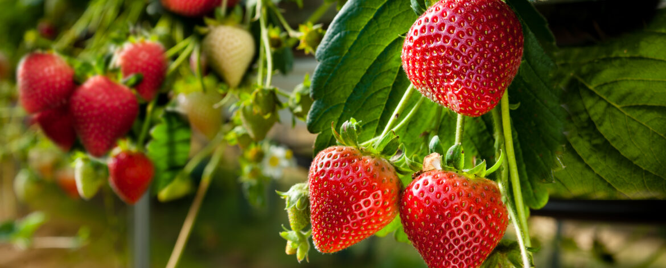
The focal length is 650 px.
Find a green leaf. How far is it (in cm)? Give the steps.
Pixel: (168, 148)
Edge pixels: (159, 192), (175, 112)
Apparent span = sqrt((175 - 159)^2 + (192 - 112)^2) = 82 px
Real span ≈ 4.8 cm
Distance = focal length * real span / apparent span = 650 * 4.8 / 82 = 38.0 cm
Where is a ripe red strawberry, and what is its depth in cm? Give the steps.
Pixel: (350, 197)
Edge pixels: (330, 252), (365, 155)
Apparent span = sqrt((365 - 330)^2 + (252 - 155)^2) = 103 px
Real span ≈ 3.6 cm
Distance = focal length * real span / apparent span = 650 * 3.6 / 103 = 22.7 cm
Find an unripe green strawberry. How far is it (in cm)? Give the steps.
Pixel: (229, 52)
Edge pixels: (221, 25), (238, 85)
Apparent span = sqrt((238 - 221)^2 + (85 - 25)^2) = 62 px
Real span ≈ 3.2 cm
Distance = focal length * real span / apparent span = 650 * 3.2 / 62 = 33.5 cm
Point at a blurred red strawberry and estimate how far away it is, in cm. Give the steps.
Pixel: (102, 113)
Edge pixels: (95, 156), (108, 78)
Apparent span = sqrt((108 - 95)^2 + (156 - 78)^2) = 79 px
Real span ≈ 4.2 cm
Distance = focal length * real span / apparent span = 650 * 4.2 / 79 = 34.6 cm
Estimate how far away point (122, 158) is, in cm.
37.0
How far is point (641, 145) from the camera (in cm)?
25.6
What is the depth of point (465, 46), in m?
0.21
